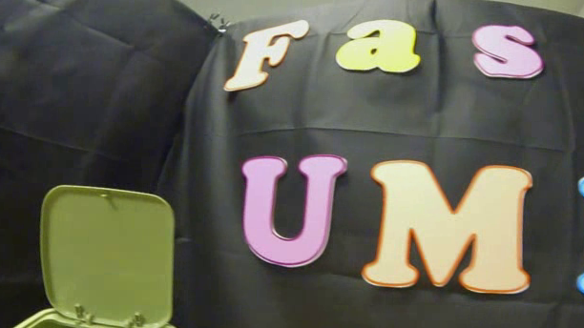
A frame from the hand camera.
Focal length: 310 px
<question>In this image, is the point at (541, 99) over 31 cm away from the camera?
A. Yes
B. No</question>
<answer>A</answer>
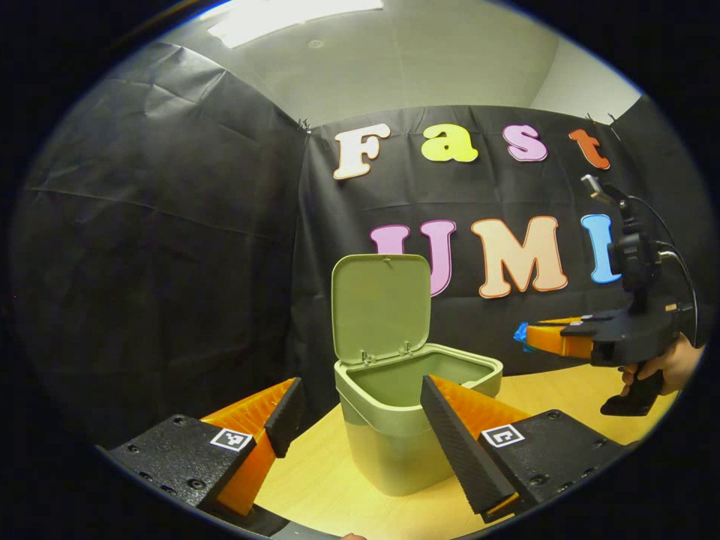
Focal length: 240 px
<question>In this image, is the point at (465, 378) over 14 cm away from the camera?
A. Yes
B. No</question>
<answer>A</answer>
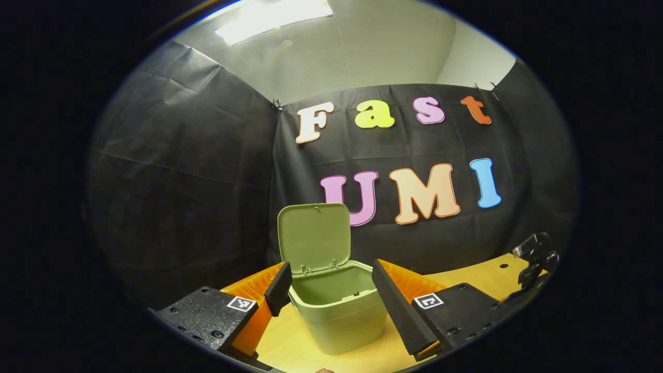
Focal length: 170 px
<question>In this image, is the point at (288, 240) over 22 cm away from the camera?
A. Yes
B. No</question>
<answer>A</answer>
